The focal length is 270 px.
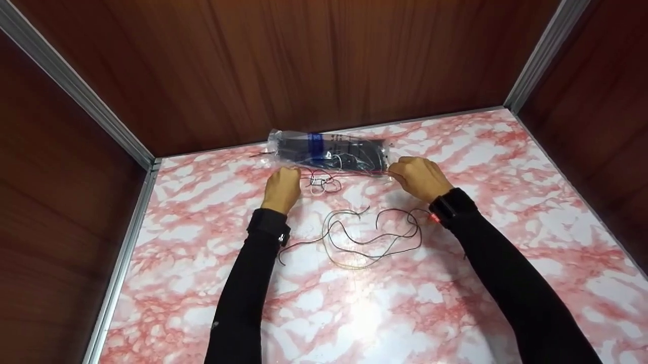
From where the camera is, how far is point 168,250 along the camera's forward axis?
0.662 metres

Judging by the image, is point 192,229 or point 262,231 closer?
point 262,231

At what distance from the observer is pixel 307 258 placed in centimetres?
61.4

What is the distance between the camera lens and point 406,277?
1.876 feet

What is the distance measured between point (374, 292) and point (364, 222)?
16.3 centimetres

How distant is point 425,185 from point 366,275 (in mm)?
231

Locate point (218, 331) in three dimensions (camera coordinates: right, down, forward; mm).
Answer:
(-149, 218, 394)

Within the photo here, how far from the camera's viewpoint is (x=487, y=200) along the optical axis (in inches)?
25.79

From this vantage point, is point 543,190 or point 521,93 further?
point 521,93

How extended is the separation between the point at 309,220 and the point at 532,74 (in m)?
0.756

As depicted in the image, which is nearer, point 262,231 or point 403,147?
point 262,231

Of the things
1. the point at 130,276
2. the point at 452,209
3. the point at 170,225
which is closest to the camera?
the point at 452,209

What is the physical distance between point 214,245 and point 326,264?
11.18 inches

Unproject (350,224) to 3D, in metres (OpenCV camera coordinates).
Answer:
(0.078, 0.099, 0.653)

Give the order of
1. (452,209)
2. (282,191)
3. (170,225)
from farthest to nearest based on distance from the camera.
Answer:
(170,225) → (282,191) → (452,209)

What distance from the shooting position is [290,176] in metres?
0.582

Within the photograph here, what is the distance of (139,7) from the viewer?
55.0 centimetres

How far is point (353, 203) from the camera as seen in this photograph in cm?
68.8

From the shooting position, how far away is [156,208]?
2.432 feet

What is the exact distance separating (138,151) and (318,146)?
1.862ft

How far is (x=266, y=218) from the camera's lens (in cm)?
52.2

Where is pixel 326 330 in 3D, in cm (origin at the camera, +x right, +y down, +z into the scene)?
(1.6, 29.0, 52.7)

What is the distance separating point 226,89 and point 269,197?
354 millimetres
